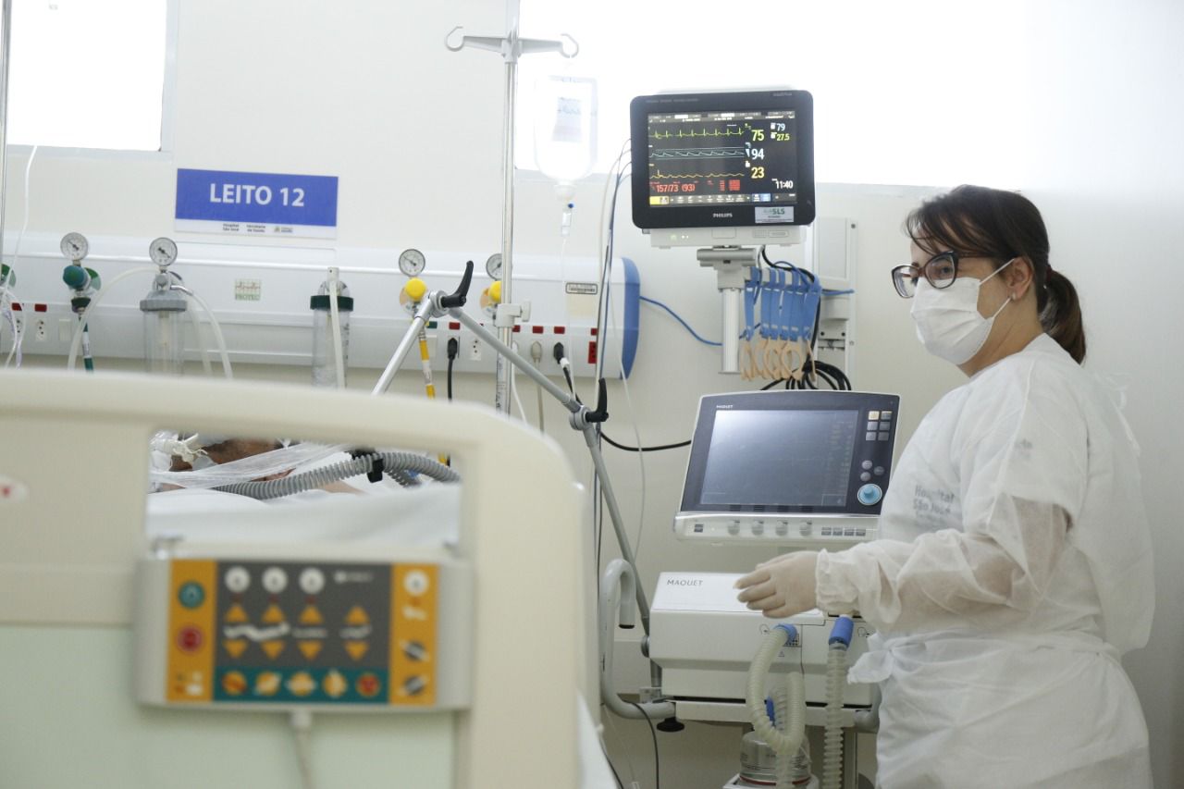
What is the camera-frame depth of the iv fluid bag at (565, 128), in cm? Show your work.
Opposite edges: (564, 75), (563, 183)
Actual size across the view: about 26.5 cm
Apparent size = sqrt((564 - 563)^2 + (183 - 75)^2) = 108 px
Focal length: about 1130 px
Distance from the camera = focal length * actual size / apparent size = 1130 * 26.5 / 108 = 277.3 cm
